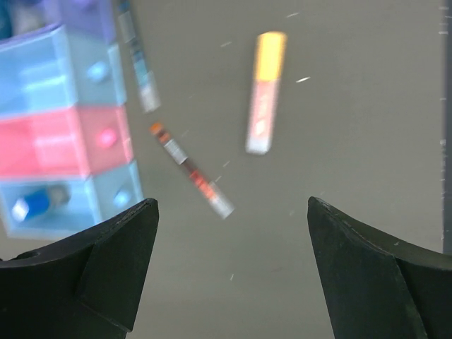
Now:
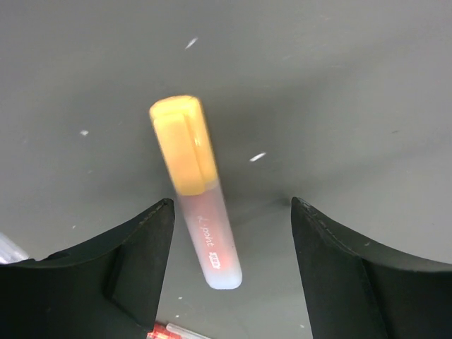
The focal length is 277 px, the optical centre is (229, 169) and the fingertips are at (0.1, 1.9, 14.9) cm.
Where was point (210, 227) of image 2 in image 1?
[265, 102]
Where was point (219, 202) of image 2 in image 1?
[276, 90]
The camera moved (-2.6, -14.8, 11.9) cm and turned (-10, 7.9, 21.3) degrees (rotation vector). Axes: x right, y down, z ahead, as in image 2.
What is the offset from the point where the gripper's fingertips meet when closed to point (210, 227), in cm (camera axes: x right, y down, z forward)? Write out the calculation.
Match in image 1: (265, 102)
Lens distortion: small
Without the rotation = (265, 102) rotated by (10, -7.9, -21.3) degrees = (191, 47)
Parallax in y = 47 - 227 = -180 px
Pixels from centre = 47 - 169 = -122 px
Depth = (focal length × move down - pixels from centre × move ahead) / parallax = (277 × (-14.8) - (-122) × 11.9) / (-180) = (-4099.6 - (-1451.8)) / (-180) = -2647.8 / (-180) = 14.7 cm
Right of the camera = (x - centre x) × depth / focal length = (210 - 229) × 14.7 / 277 = -1.0 cm
Down from the camera = (y - centre y) × depth / focal length = (227 - 169) × 14.7 / 277 = 3.1 cm
Offset = (right, down, depth) - fingertips = (-1.0, 3.1, 14.7) - (0.1, 1.9, 14.9) = (-1.1, 1.2, -0.2) cm
Between the fingers? yes
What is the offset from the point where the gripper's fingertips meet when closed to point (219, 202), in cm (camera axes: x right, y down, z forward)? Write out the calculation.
Match in image 1: (276, 90)
Lens distortion: small
Without the rotation = (276, 90) rotated by (10, -7.9, -21.3) degrees = (197, 31)
Parallax in y = 31 - 202 = -171 px
Pixels from centre = 31 - 169 = -138 px
Depth = (focal length × move down - pixels from centre × move ahead) / parallax = (277 × (-14.8) - (-138) × 11.9) / (-171) = (-4099.6 - (-1642.2)) / (-171) = -2457.4 / (-171) = 14.4 cm
Right of the camera = (x - centre x) × depth / focal length = (219 - 229) × 14.4 / 277 = -0.5 cm
Down from the camera = (y - centre y) × depth / focal length = (202 - 169) × 14.4 / 277 = 1.7 cm
Offset = (right, down, depth) - fingertips = (-0.5, 1.7, 14.4) - (0.1, 1.9, 14.9) = (-0.6, -0.2, -0.5) cm
Between the fingers? yes
